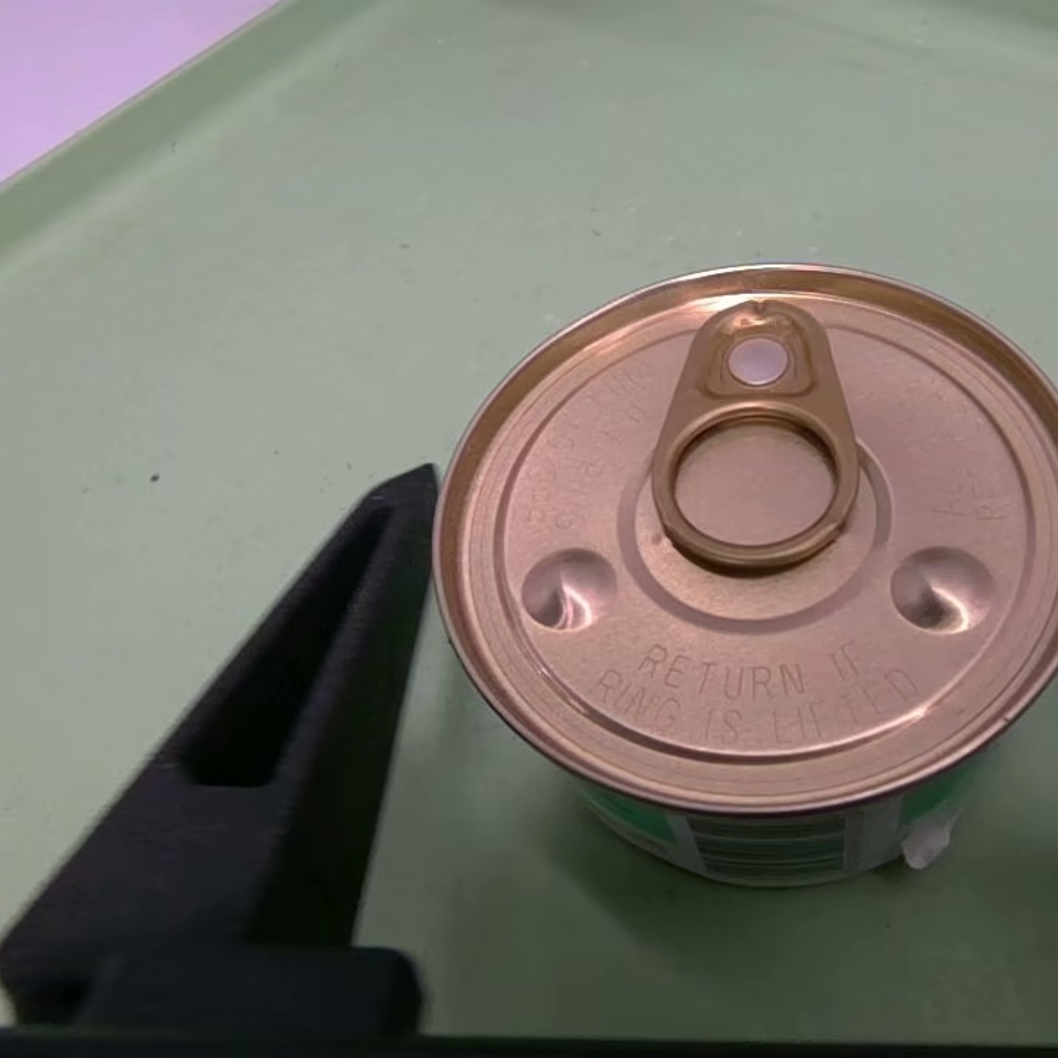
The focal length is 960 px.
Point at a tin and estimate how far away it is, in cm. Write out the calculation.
Pixel: (767, 544)
Edges: (502, 384), (1017, 717)
Size in pixels = sqrt((1017 - 502)^2 + (717 - 384)^2) = 613 px
Physical size: about 6.5 cm
Distance = focal length * physical size / size in pixels = 960 * 6.5 / 613 = 10.2 cm
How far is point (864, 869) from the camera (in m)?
0.105
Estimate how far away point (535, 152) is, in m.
0.198
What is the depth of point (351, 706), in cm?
8.6
